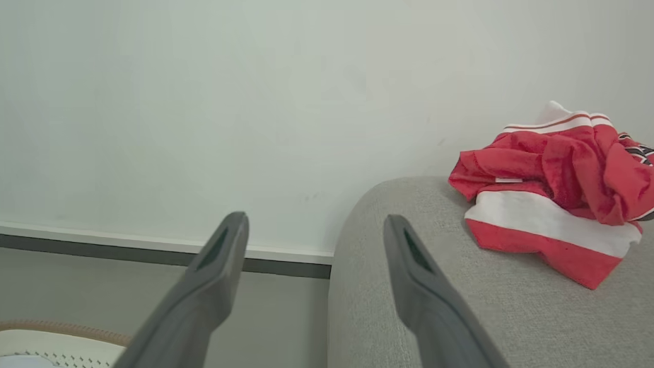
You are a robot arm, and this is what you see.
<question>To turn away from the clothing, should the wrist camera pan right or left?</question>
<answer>left</answer>
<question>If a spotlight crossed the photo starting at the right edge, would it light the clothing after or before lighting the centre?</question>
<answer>before</answer>
